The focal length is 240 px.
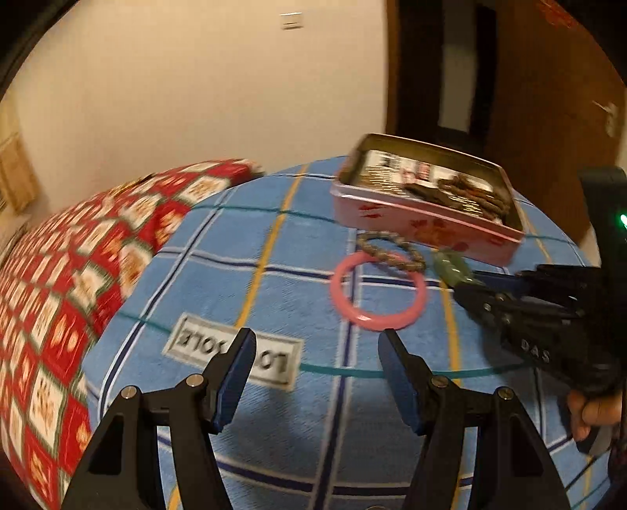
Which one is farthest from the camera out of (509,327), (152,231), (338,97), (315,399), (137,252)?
(338,97)

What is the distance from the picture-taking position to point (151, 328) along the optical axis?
0.501ft

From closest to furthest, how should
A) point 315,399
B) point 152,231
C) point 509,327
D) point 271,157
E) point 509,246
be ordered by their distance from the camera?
1. point 509,327
2. point 315,399
3. point 509,246
4. point 152,231
5. point 271,157

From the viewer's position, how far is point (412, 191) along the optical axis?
0.820ft

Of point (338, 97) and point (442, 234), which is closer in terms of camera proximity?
point (442, 234)

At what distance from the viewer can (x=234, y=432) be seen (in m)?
0.116

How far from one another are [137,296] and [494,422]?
25.4 cm

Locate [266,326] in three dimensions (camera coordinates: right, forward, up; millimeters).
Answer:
(-36, 170, -41)

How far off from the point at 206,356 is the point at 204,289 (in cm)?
6.1

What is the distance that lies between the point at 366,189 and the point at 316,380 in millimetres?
162

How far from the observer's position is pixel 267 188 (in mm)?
281

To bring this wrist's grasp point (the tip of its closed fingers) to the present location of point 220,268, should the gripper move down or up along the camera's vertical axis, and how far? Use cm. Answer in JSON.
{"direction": "up", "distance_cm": 3.7}

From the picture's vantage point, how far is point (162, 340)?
14.9cm

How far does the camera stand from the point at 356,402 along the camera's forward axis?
0.429ft

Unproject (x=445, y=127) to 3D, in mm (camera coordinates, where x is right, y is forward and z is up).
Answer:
(1649, 2348, 1815)

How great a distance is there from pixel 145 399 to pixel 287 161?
140.1 centimetres

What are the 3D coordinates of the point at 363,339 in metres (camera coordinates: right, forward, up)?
(0.033, 0.161, -0.048)

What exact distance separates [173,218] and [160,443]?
29.0 cm

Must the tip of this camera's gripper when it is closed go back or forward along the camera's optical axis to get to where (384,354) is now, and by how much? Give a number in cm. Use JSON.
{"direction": "back", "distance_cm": 2.3}

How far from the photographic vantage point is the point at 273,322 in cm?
17.2

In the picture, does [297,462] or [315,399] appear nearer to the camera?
[297,462]

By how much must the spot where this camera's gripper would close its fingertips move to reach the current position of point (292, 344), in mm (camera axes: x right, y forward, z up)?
(-16, 30, -16)

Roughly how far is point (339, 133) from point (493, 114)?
111.9 centimetres

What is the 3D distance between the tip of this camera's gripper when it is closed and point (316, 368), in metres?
0.034

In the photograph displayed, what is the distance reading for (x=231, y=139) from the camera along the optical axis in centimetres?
116.4

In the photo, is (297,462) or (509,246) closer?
(297,462)

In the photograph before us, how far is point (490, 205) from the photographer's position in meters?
0.219
